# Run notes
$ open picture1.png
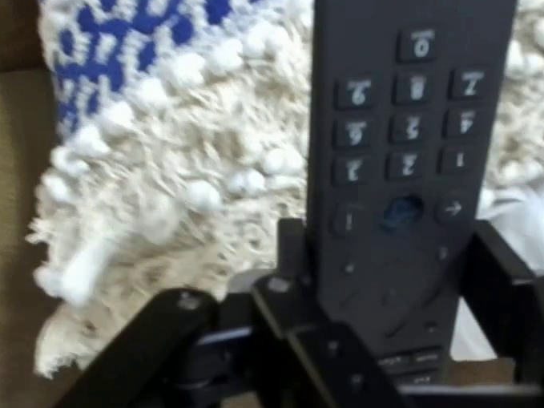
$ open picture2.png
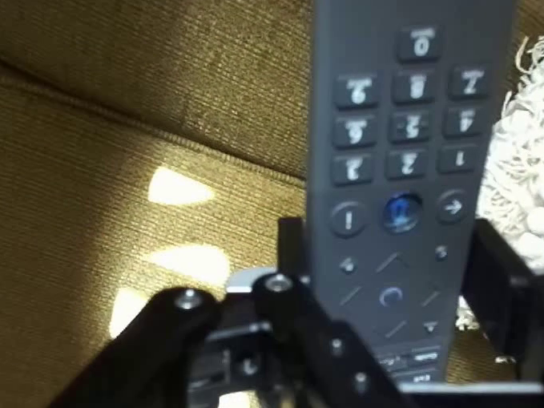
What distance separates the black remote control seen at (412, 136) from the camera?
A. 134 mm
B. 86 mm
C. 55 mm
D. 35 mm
A

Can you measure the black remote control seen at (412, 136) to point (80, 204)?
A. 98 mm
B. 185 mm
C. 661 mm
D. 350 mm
D

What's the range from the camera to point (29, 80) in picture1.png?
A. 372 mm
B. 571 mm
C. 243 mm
B

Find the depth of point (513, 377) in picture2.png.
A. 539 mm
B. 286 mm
A

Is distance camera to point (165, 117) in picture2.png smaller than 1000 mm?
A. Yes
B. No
A

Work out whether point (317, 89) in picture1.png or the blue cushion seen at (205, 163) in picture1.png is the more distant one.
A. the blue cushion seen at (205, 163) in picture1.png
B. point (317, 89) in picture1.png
A

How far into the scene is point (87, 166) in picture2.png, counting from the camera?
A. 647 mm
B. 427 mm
B

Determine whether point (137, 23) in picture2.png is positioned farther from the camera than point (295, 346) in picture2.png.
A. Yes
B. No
A

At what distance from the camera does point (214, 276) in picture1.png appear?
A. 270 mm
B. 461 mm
A

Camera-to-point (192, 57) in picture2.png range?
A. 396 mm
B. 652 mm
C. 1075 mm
A

